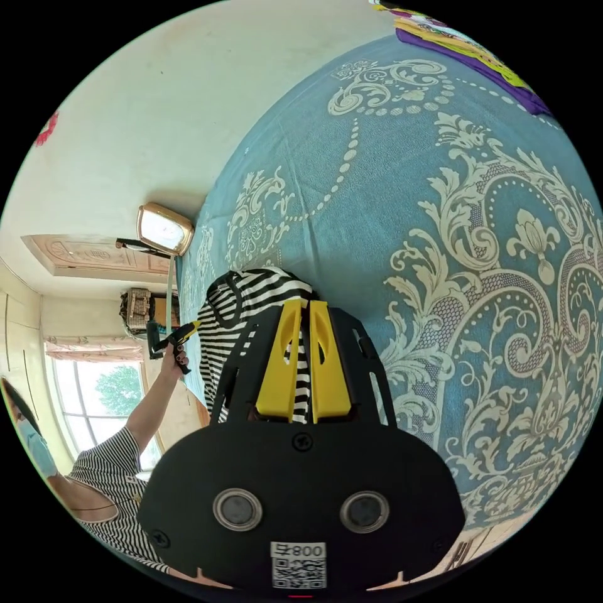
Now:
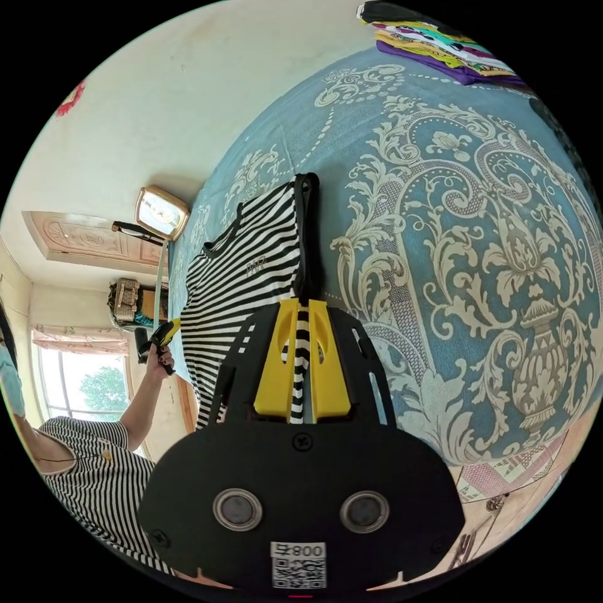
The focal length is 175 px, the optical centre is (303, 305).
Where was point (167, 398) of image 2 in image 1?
[183, 400]
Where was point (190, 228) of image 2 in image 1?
[195, 247]
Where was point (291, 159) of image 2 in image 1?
[303, 197]
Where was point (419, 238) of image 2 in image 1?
[463, 393]
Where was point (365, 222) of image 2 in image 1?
[406, 351]
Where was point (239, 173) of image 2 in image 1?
[240, 198]
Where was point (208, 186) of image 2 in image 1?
[210, 202]
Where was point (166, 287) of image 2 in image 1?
[177, 294]
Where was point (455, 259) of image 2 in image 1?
[486, 422]
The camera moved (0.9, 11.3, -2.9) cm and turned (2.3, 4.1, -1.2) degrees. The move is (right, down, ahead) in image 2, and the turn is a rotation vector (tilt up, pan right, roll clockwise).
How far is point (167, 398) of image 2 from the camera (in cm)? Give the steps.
In image 1: (183, 400)
Lens distortion: too large to triangulate
Depth ~ 191.4 cm
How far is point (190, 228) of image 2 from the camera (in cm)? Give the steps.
In image 1: (195, 247)
Lens distortion: too large to triangulate
Depth ~ 64.1 cm
